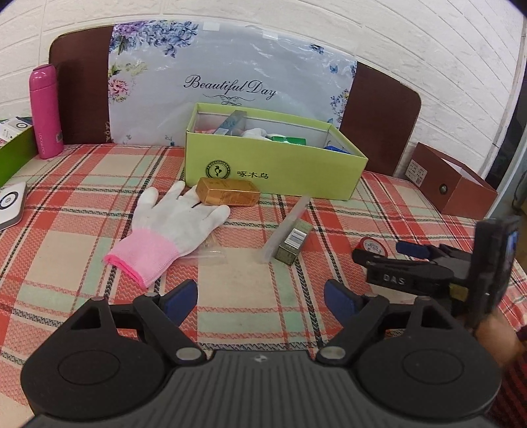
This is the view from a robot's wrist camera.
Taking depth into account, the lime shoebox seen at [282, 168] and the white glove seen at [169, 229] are 18.3 centimetres apart.
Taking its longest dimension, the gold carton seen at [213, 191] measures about 8.7 centimetres.
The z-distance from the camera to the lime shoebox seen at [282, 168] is 34.9 centimetres.
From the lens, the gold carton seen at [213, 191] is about 29.4 centimetres away.
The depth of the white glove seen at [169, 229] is 25.7 centimetres.
